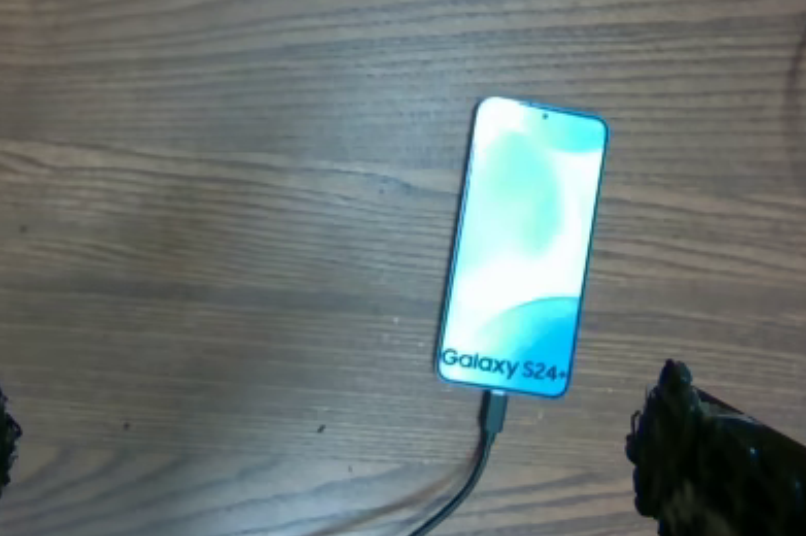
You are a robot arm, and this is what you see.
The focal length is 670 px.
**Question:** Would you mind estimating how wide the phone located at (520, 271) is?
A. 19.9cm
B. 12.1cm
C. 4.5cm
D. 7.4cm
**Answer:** D

